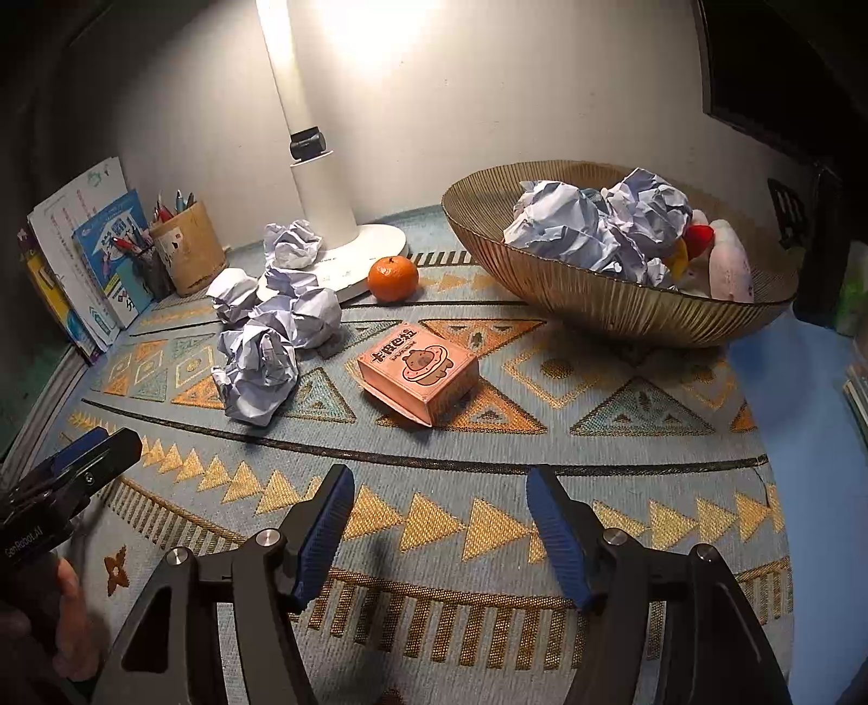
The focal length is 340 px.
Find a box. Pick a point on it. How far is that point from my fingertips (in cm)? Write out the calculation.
Where the fingertips would meet: pixel (440, 476), depth ~ 12.9 cm
Box: pixel (414, 370), depth ~ 16.9 cm
Forward = object depth - fingertip depth = 16.9 - 12.9 = 4.0 cm
Right of the fingertips ~ -1.3 cm
Down from the fingertips ~ -4.3 cm
Distance = sqrt(forward**2 + right**2 + down**2) = sqrt(4.0**2 + (-1.3)**2 + (-4.3)**2) = 6.0 cm
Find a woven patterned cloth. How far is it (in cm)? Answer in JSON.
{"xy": [441, 603], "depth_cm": 10.9}
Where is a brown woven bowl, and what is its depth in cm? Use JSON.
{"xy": [604, 304], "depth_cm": 12.8}
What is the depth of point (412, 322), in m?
0.231
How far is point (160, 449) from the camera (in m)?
0.184
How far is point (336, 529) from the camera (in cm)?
9.5
